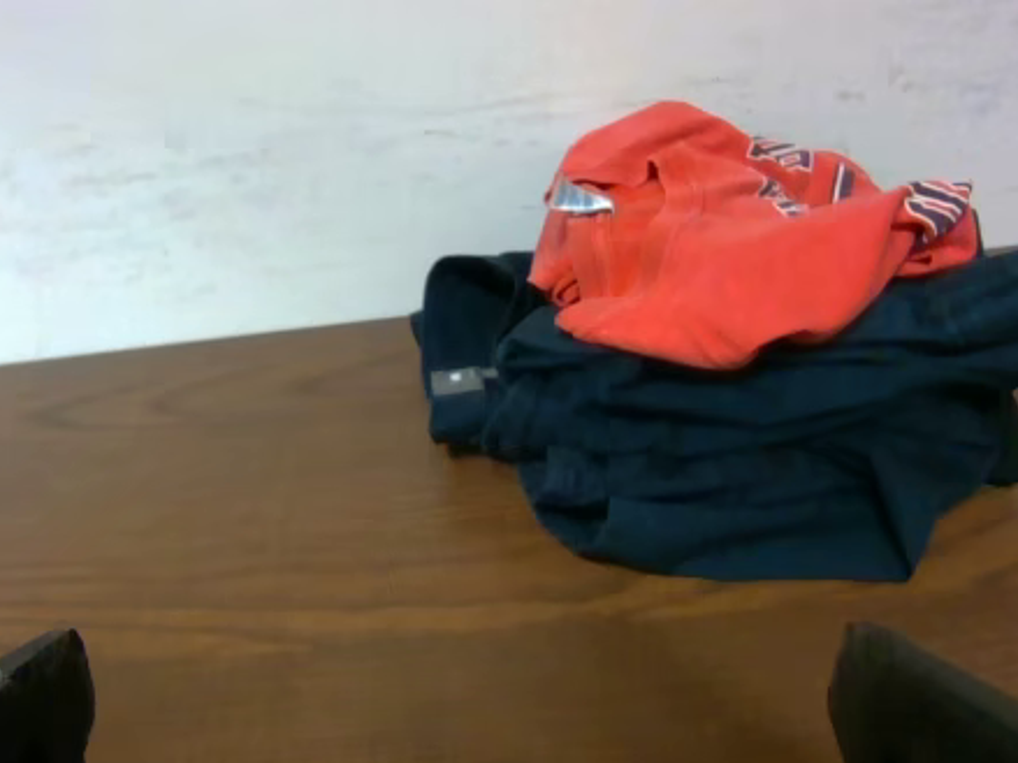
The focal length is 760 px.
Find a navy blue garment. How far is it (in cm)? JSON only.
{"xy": [782, 467], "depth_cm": 34.2}
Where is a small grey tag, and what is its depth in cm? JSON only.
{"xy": [457, 381], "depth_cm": 43.0}
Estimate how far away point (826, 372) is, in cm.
33.4
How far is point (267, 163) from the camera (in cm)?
55.9
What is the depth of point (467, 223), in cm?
58.1
